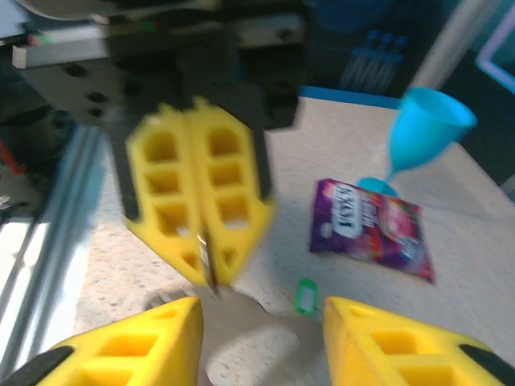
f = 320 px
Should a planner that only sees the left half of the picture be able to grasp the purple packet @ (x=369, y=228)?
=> no
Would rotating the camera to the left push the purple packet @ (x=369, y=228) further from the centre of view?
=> yes
